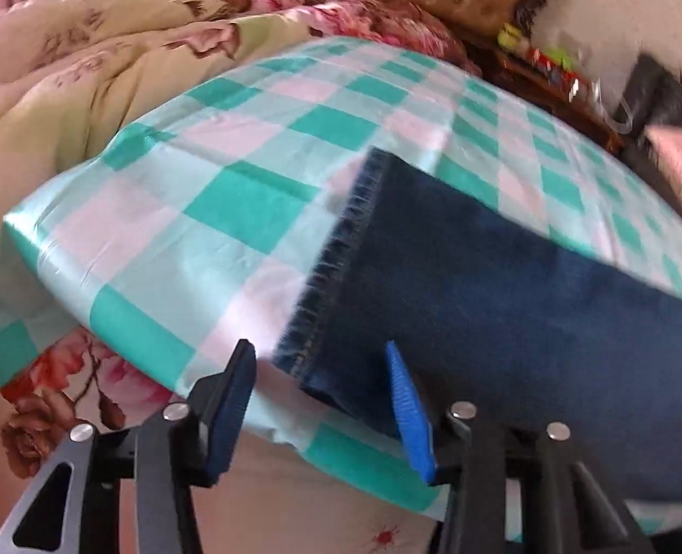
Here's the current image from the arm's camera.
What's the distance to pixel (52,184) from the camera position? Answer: 154 mm
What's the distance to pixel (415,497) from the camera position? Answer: 114 mm
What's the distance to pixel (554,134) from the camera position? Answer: 434 mm
